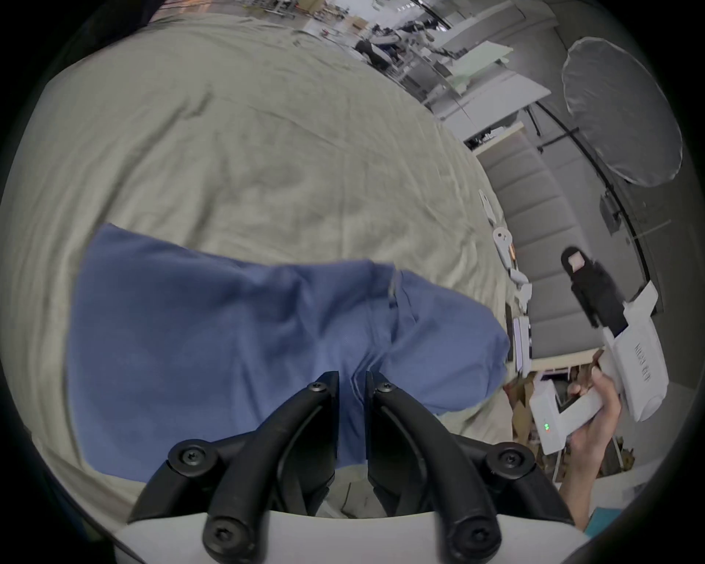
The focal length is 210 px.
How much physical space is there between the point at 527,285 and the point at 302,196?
2.551 ft

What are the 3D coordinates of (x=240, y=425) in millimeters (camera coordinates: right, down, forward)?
(-76, 96, 106)

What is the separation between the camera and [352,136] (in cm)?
25.9

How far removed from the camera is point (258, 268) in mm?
142

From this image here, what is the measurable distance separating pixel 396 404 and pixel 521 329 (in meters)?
0.714

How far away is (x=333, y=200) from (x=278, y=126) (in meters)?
0.115

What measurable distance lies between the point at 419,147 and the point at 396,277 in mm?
383

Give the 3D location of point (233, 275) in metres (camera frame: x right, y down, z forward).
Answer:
(-0.081, -0.005, 0.126)

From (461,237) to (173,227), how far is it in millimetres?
445

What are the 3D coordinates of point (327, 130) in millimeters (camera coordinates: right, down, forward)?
(-34, -202, 230)

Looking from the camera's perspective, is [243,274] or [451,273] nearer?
[243,274]

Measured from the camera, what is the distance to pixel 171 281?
0.100m

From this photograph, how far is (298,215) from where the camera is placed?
0.173 m

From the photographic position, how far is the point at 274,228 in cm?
15.7

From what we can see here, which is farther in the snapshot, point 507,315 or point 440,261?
point 507,315

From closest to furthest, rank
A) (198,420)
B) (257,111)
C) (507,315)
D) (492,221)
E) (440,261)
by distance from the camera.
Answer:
(198,420)
(257,111)
(440,261)
(507,315)
(492,221)

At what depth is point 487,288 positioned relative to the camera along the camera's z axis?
41.1 centimetres

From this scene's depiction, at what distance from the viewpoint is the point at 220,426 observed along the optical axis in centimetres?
9.9

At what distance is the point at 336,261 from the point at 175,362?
14.8 cm

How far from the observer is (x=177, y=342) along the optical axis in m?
0.100

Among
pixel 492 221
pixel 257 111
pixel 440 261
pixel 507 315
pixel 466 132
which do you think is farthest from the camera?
pixel 466 132

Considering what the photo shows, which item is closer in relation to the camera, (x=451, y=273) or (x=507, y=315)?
(x=451, y=273)

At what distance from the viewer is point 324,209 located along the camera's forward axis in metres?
0.191
